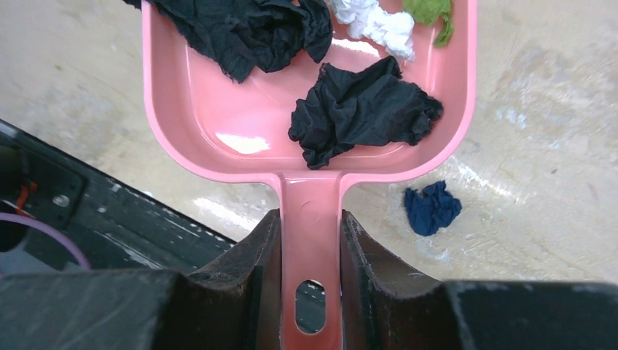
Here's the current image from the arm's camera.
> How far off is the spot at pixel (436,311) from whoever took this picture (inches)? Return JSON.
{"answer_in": 1.4}
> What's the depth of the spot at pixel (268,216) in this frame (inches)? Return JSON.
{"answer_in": 5.2}
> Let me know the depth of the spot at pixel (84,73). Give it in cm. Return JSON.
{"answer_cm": 39.1}
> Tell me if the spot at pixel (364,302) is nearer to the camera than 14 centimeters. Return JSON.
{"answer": true}
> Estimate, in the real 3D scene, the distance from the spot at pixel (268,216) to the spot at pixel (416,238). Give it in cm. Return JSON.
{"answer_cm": 21.6}
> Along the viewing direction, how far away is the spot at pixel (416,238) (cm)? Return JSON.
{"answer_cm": 30.7}
